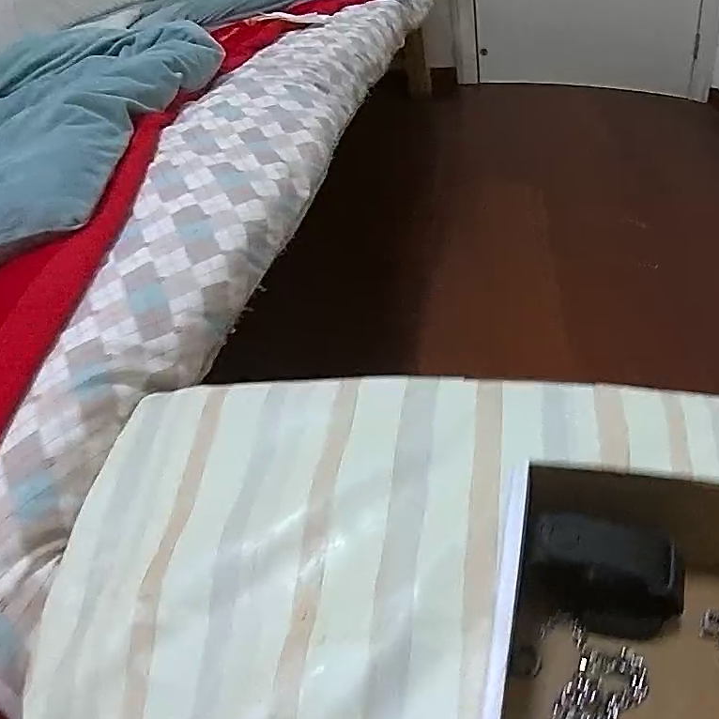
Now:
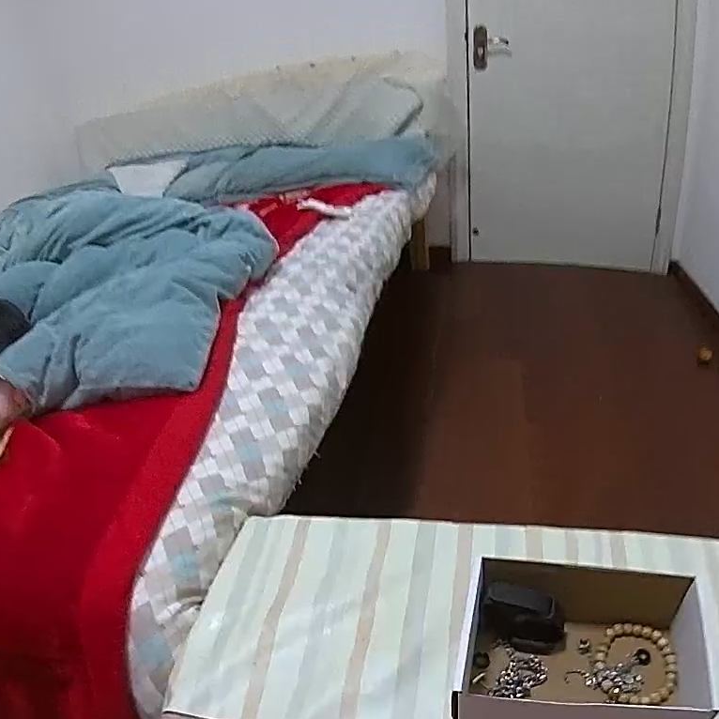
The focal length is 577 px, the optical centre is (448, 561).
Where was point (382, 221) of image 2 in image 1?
[366, 24]
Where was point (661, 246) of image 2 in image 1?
[700, 71]
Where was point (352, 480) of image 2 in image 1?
[342, 324]
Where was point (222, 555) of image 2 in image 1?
[97, 465]
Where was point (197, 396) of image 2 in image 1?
[85, 234]
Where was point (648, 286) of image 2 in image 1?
[686, 113]
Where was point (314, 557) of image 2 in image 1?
[228, 456]
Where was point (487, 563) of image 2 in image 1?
[538, 475]
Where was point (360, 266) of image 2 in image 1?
[336, 67]
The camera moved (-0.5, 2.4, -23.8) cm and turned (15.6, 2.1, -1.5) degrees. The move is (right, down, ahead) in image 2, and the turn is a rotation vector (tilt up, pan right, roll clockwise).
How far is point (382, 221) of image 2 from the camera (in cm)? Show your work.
In image 1: (366, 24)
Lens distortion: too large to triangulate
Depth by eye ≈ 122.7 cm
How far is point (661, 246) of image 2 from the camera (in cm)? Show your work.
In image 1: (700, 71)
Lens distortion: too large to triangulate
Depth by eye ≈ 207.2 cm
